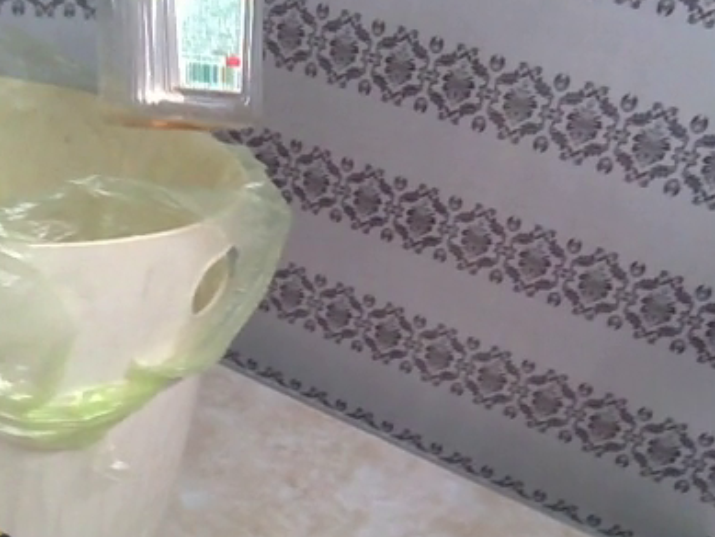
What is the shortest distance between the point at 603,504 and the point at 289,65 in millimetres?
544

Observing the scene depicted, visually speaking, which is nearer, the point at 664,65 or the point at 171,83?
the point at 171,83

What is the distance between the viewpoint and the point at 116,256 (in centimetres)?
29.1

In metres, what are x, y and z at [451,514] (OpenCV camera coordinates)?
(0.084, 0.219, 0.633)

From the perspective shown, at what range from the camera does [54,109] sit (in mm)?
486

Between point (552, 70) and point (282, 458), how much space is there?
1.374 feet

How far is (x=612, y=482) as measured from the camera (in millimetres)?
703

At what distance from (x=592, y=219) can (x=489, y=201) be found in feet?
0.315

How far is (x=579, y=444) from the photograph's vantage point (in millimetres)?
708

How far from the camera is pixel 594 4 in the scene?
1.978 ft

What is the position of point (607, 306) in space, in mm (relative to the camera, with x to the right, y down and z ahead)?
(231, 35, 661)

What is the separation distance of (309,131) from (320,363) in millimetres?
255

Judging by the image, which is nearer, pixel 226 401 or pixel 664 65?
pixel 664 65

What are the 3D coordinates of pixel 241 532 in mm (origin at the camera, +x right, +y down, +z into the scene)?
(-91, 208, 561)

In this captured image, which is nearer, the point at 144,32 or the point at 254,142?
the point at 144,32

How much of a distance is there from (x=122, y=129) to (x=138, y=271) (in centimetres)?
21.5

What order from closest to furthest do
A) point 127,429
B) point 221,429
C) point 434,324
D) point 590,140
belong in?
point 127,429, point 590,140, point 221,429, point 434,324

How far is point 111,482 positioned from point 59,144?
9.69 inches

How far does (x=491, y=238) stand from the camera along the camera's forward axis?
0.693 meters

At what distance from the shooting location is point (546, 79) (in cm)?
63.4

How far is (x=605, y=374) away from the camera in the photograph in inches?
26.69

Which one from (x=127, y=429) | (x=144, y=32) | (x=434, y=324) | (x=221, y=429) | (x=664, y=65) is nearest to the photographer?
(x=144, y=32)

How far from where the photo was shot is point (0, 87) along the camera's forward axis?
47.4cm
